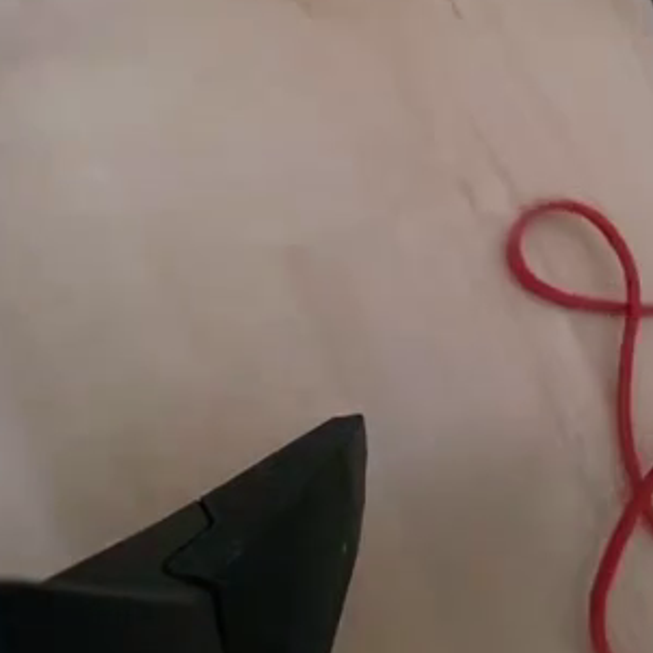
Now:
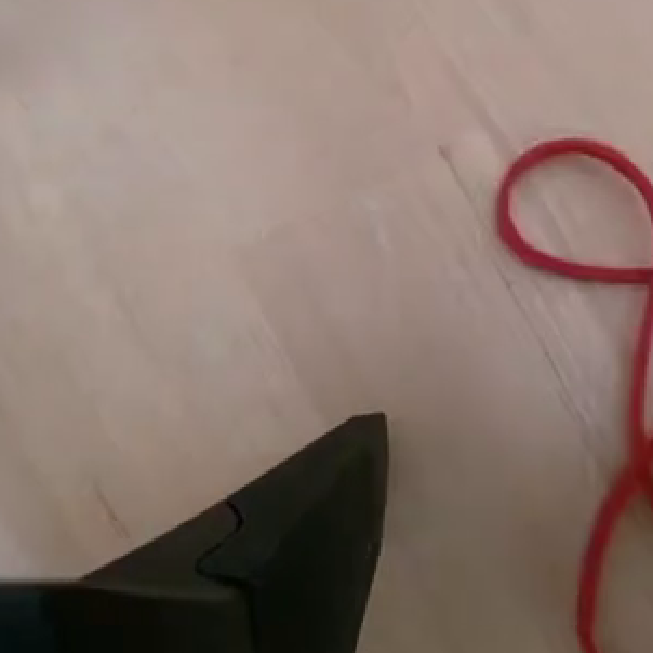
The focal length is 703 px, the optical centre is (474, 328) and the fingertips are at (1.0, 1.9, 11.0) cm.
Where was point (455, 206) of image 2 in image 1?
[472, 235]
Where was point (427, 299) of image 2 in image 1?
[446, 312]
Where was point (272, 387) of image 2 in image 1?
[306, 382]
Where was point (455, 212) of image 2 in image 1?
[472, 241]
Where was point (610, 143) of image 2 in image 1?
[597, 208]
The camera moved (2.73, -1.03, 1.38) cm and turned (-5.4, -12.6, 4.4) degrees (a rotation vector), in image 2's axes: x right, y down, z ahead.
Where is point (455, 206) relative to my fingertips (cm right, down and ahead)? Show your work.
In image 1: (472, 235)
Lens distortion: small
Corrected for the turn = (472, 235) rotated by (5.4, 12.6, -4.4) degrees = (620, 158)
Parallax in x = 620 - 455 = 165 px
Pixels from centre = 620 - 474 = 146 px
Depth = (focal length * move right - pixels from centre * move ahead) / parallax = (703 * 2.73 - 146 * 1.38) / 165 = (1919.19 - 201.48) / 165 = 1717.71 / 165 = 10.4 cm
Right of the camera = (x - centre x) * depth / focal length = (455 - 474) * 10.4 / 703 = -0.3 cm
Down from the camera = (y - centre y) * depth / focal length = (206 - 328) * 10.4 / 703 = -1.8 cm
Offset = (right, down, depth) - fingertips = (-0.3, -1.8, 10.4) - (1.0, 1.9, 11.0) = (-1.3, -3.7, -0.6) cm
Between the fingers? no
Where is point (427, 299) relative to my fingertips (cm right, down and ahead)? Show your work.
In image 1: (446, 312)
Lens distortion: small
Corrected for the turn = (446, 312) rotated by (5.4, 12.6, -4.4) degrees = (599, 241)
Parallax in x = 599 - 427 = 172 px
Pixels from centre = 599 - 474 = 125 px
Depth = (focal length * move right - pixels from centre * move ahead) / parallax = (703 * 2.73 - 125 * 1.38) / 172 = (1919.19 - 172.5) / 172 = 1746.69 / 172 = 10.2 cm
Right of the camera = (x - centre x) * depth / focal length = (427 - 474) * 10.2 / 703 = -0.7 cm
Down from the camera = (y - centre y) * depth / focal length = (299 - 328) * 10.2 / 703 = -0.4 cm
Offset = (right, down, depth) - fingertips = (-0.7, -0.4, 10.2) - (1.0, 1.9, 11.0) = (-1.7, -2.3, -0.8) cm
Between the fingers? no
